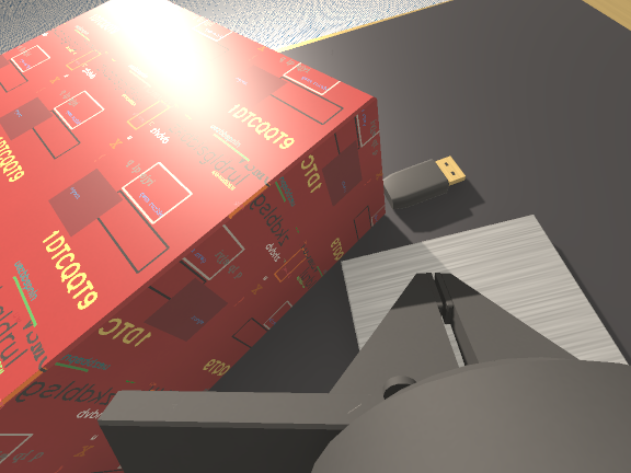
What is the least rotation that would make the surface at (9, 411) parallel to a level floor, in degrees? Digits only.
90

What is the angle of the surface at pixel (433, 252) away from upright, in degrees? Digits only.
90

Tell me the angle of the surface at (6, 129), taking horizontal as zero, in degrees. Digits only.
0

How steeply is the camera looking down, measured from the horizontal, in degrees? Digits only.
56

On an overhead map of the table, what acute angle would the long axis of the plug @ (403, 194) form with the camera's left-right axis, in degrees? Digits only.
16

